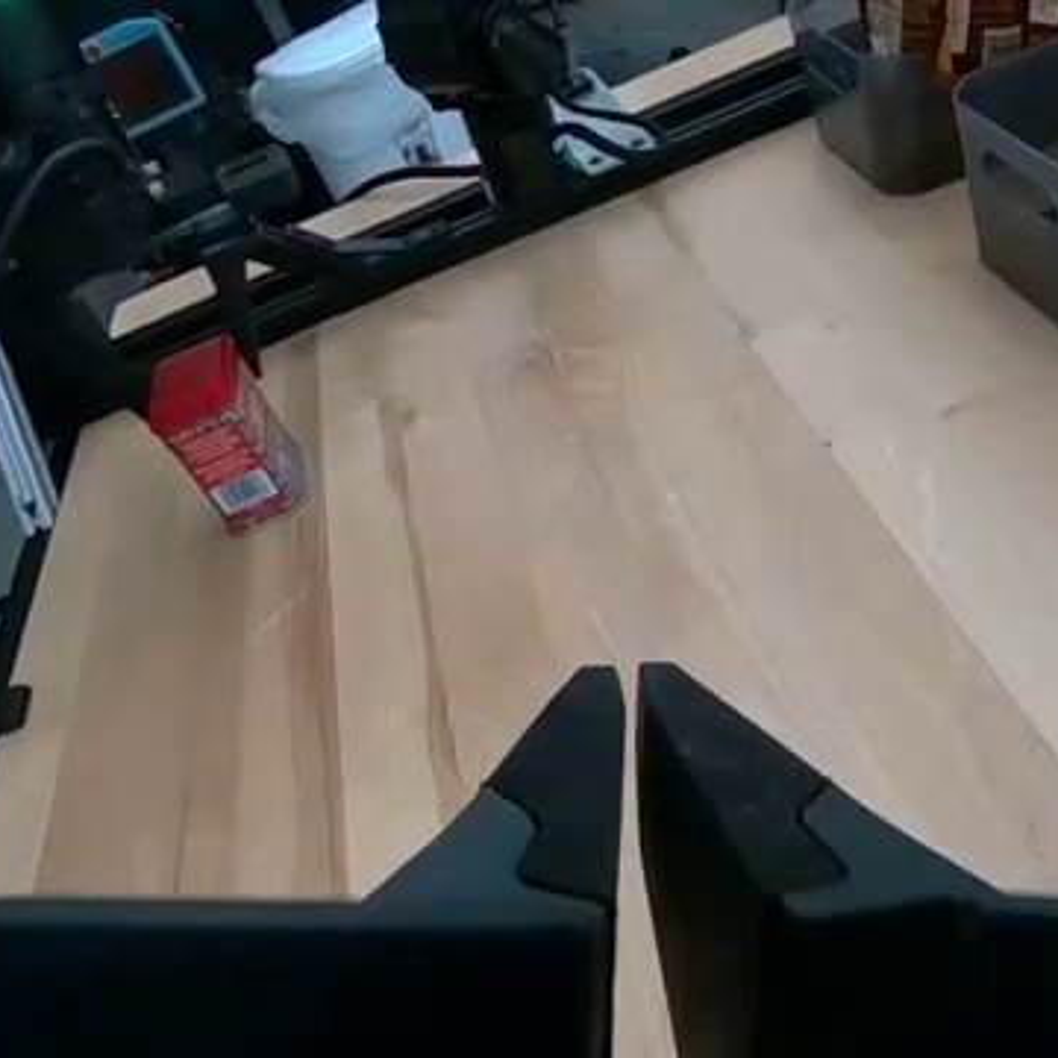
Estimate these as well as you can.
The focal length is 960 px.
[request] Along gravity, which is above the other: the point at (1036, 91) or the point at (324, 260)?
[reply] The point at (1036, 91)
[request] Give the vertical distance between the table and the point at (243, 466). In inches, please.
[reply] 1.5 inches
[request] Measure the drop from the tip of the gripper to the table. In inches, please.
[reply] 8.0 inches
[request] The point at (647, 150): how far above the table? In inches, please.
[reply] 0.8 inches
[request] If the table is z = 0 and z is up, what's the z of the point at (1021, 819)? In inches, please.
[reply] 0.0 inches
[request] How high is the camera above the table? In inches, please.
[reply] 11.4 inches
